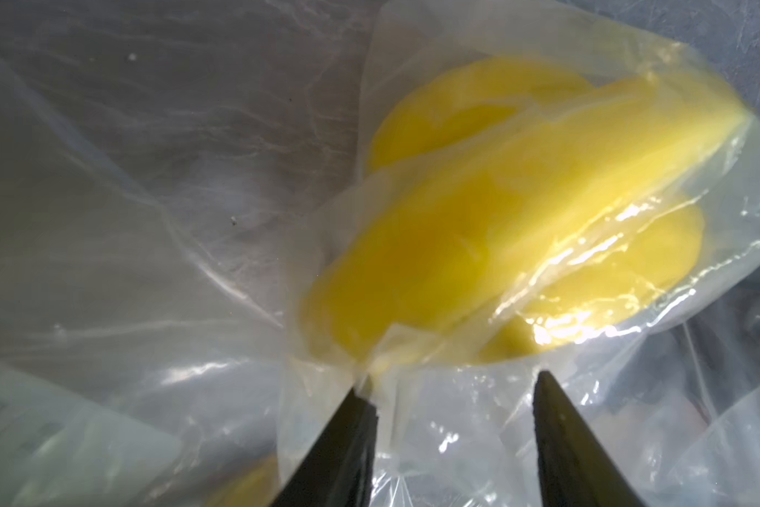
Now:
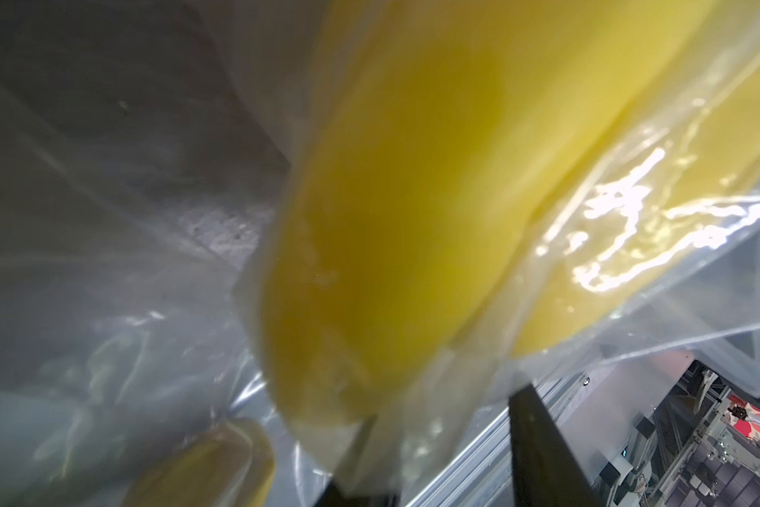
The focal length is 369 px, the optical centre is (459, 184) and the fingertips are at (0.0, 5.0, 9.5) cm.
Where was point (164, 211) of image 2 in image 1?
[249, 287]
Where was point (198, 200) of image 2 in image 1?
[272, 280]
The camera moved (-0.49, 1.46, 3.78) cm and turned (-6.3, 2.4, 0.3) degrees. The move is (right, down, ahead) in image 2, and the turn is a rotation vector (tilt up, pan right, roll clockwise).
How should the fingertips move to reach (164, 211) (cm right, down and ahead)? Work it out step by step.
Same point in image 1: (249, 287)
Lens distortion: small
Without the rotation = (249, 287) rotated by (6.3, -2.4, -0.3) degrees = (234, 248)
Shift in x = 234 - 164 = 70 px
Pixels from centre = 234 - 459 = -225 px
Depth = (focal length * move right - pixels from centre * move ahead) / shift = (369 * (-0.49) - (-225) * 3.78) / 70 = (-180.81 - (-850.5)) / 70 = 669.69 / 70 = 9.6 cm
Right of the camera = (x - centre x) * depth / focal length = (164 - 459) * 9.6 / 369 = -7.7 cm
Down from the camera = (y - centre y) * depth / focal length = (211 - 184) * 9.6 / 369 = 0.7 cm
From the fingertips = (right, down, depth) - fingertips = (-7.7, 0.7, 9.6) - (0.0, 5.0, 9.5) = (-7.7, -4.3, 0.1) cm
Is that point where the fingertips would close? no
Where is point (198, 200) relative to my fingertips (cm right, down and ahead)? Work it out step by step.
Same point in image 1: (272, 280)
Lens distortion: small
Without the rotation = (272, 280) rotated by (6.3, -2.4, -0.3) degrees = (257, 240)
Shift in x = 257 - 198 = 59 px
Pixels from centre = 257 - 459 = -202 px
Depth = (focal length * move right - pixels from centre * move ahead) / shift = (369 * (-0.49) - (-202) * 3.78) / 59 = (-180.81 - (-763.56)) / 59 = 582.75 / 59 = 9.9 cm
Right of the camera = (x - centre x) * depth / focal length = (198 - 459) * 9.9 / 369 = -7.0 cm
Down from the camera = (y - centre y) * depth / focal length = (200 - 184) * 9.9 / 369 = 0.4 cm
From the fingertips = (right, down, depth) - fingertips = (-7.0, 0.4, 9.9) - (0.0, 5.0, 9.5) = (-7.0, -4.6, 0.4) cm
Is that point where the fingertips would close? no
